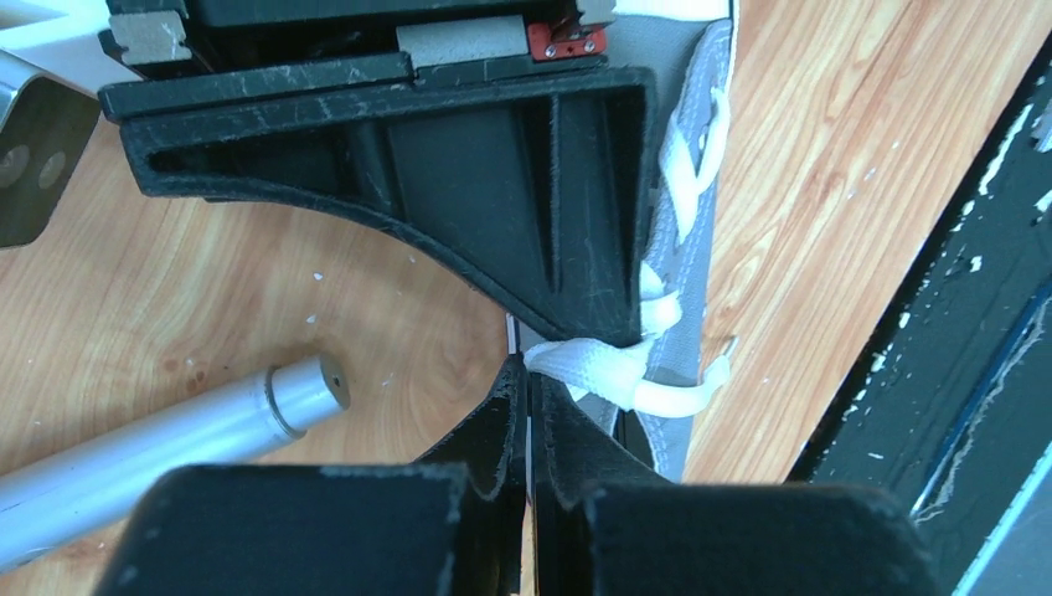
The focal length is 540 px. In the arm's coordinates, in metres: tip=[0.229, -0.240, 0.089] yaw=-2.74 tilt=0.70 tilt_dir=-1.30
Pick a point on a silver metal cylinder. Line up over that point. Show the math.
Silver metal cylinder: pixel (71, 493)
Going straight down, the gripper lands at: (510, 307)
Error right in the picture ≈ -0.159 m
Error up in the picture ≈ -0.059 m
Picture right, in the arm's axes = (cos(yaw), sin(yaw)) = (cos(-2.74), sin(-2.74)) = (-0.920, -0.391)
Picture up, in the arm's axes = (-sin(yaw), cos(yaw)) = (0.391, -0.920)
Move = error right × picture right + error up × picture up = -0.159 × (-0.920, -0.391) + (-0.059) × (0.391, -0.920) = (0.123, 0.116) m
Target = tip + move = (0.229, -0.240) + (0.123, 0.116) = (0.352, -0.124) m
Length of the move = √(0.123² + 0.116²) = 0.169 m
Lined up before the move (within 0.02 m)? 0.169 ≥ 0.02, so no
